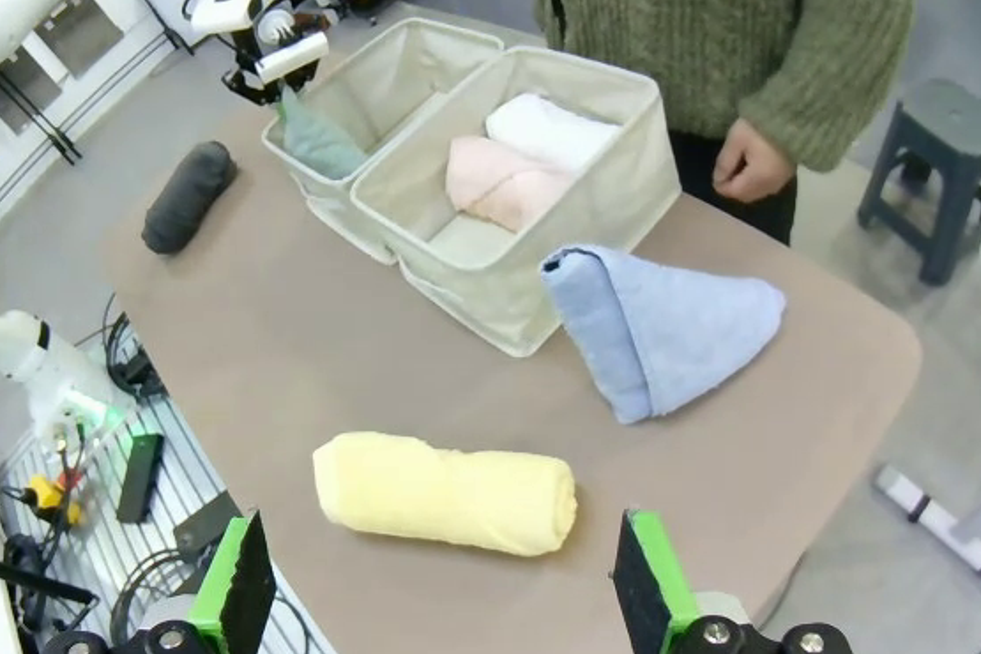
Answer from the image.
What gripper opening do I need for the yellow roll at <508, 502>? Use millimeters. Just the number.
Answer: 77
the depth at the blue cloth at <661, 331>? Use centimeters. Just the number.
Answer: 48.1
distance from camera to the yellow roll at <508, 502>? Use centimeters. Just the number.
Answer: 49.2
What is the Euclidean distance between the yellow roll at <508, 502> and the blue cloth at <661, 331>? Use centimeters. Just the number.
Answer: 18.1
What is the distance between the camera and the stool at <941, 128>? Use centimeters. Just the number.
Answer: 107.4
